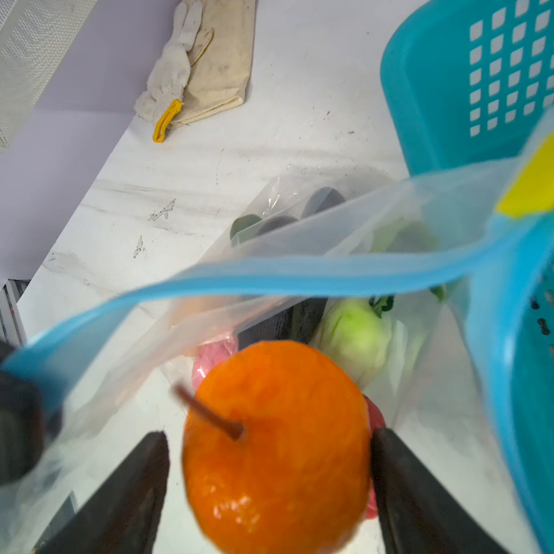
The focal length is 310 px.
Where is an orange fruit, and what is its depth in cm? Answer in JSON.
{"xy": [278, 485], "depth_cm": 7.6}
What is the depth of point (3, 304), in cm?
54.5
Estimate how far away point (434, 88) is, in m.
0.187
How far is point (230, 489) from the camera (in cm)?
7.8
